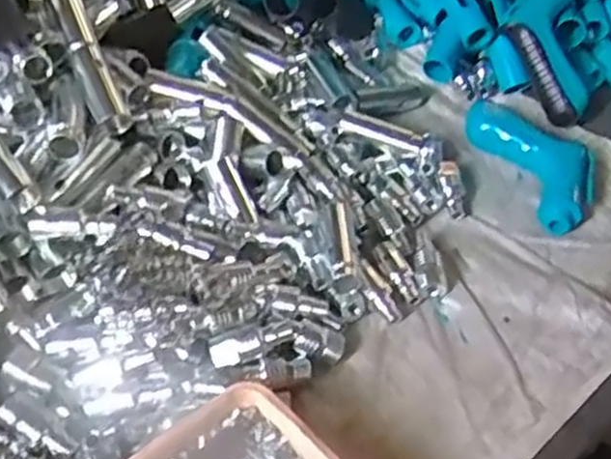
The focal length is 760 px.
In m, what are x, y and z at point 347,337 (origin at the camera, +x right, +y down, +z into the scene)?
(0.030, 0.075, 0.523)

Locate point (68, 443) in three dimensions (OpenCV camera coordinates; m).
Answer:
(-0.135, 0.122, 0.449)

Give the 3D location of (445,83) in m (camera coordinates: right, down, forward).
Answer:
(0.132, -0.138, 0.706)

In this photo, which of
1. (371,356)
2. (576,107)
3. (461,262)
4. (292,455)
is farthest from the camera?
(576,107)

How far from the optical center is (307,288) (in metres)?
0.538

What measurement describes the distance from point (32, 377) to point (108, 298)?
6.4 centimetres

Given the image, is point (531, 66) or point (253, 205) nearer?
point (253, 205)

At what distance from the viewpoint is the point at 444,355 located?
51.4 centimetres

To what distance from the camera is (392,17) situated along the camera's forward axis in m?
0.771

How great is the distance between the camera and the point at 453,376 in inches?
19.71

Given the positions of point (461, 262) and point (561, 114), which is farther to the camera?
point (561, 114)

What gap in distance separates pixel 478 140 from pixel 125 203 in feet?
0.993

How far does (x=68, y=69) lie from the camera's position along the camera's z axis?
571 mm

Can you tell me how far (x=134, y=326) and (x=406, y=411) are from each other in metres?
0.181

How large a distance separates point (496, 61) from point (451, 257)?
0.235 meters

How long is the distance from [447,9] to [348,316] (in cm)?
34.2

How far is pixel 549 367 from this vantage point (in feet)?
1.653

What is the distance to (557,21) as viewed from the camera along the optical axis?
0.678 m

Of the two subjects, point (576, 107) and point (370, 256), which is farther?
point (576, 107)

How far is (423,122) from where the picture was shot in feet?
2.326

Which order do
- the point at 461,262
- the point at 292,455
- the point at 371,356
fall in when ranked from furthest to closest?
the point at 461,262 > the point at 371,356 > the point at 292,455

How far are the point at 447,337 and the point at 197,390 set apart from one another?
17.7 centimetres

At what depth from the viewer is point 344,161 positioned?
0.608 m
